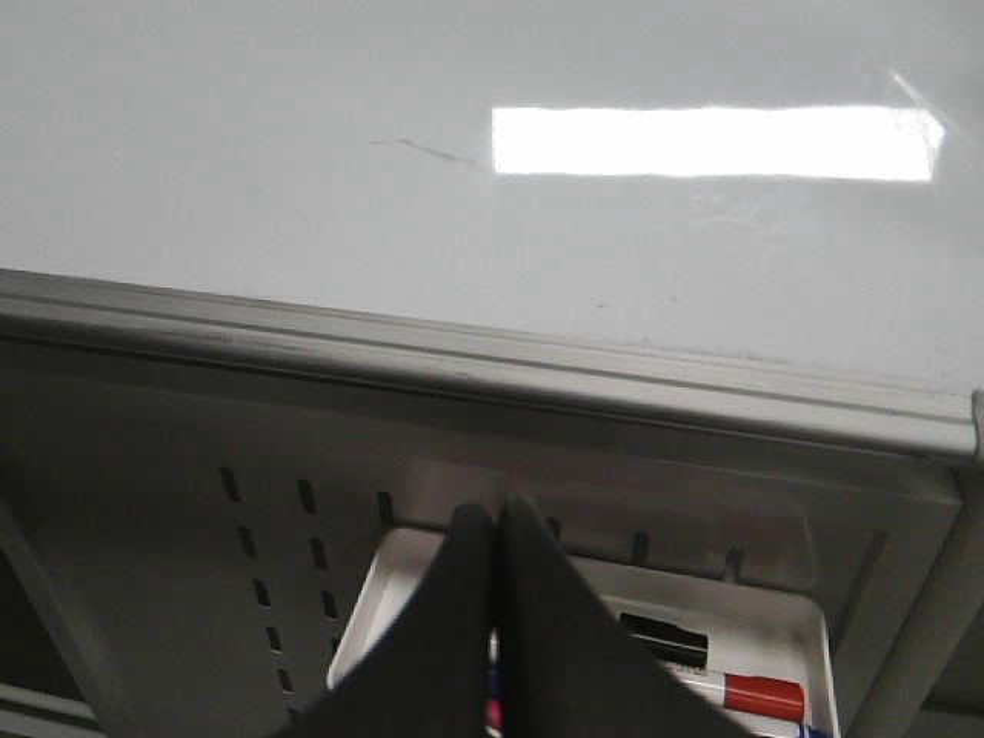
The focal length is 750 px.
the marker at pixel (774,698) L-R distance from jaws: Right: 115 millimetres
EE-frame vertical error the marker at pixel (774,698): Down: 173 millimetres
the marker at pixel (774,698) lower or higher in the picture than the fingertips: Lower
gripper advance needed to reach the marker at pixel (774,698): 143 millimetres
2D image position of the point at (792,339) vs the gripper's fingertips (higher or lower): Higher
